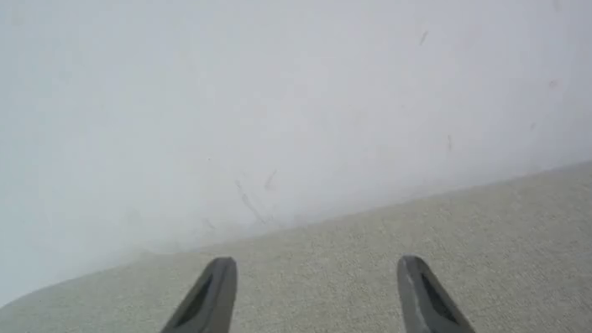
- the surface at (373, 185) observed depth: 518 mm
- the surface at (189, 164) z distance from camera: 480 mm
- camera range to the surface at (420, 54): 433 mm
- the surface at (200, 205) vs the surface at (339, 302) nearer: the surface at (339, 302)
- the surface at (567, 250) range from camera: 277 mm
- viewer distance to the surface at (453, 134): 488 mm
